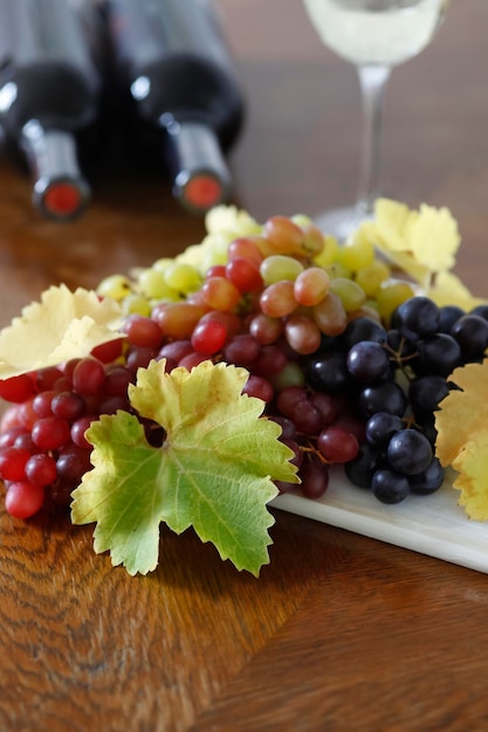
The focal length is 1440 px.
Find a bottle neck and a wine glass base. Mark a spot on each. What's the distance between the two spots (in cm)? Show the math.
Bottle neck: pixel (54, 172), depth ≈ 75.5 cm
Wine glass base: pixel (342, 221), depth ≈ 80.9 cm
Gap in the image plane ≈ 15.5 cm
Depth gap = 80.9 - 75.5 = 5.4 cm
Straight-line distance = √(gap in the image plane² + depth gap²) = √(15.5² + 5.4²) = 16.4 cm
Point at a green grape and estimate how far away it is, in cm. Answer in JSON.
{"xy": [280, 269], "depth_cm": 59.5}
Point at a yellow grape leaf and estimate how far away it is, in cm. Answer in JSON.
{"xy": [184, 469], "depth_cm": 55.6}
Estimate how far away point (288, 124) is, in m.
0.92
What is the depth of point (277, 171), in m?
0.86
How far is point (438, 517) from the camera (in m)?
0.57
